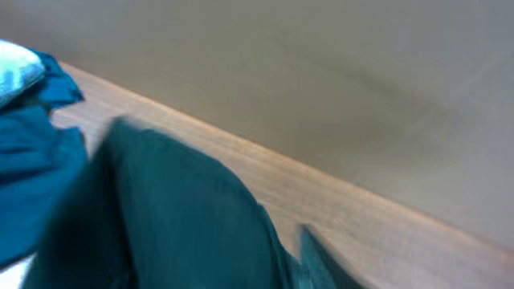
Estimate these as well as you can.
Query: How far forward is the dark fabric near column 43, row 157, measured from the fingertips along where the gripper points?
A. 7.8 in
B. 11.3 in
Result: A
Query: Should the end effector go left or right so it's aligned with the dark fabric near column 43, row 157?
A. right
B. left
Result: B
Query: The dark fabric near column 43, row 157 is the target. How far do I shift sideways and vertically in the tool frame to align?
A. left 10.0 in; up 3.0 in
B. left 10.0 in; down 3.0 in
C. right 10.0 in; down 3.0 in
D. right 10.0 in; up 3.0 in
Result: B
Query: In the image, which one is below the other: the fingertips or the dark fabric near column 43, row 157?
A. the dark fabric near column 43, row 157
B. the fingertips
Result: B
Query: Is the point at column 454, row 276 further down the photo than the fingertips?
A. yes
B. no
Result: A
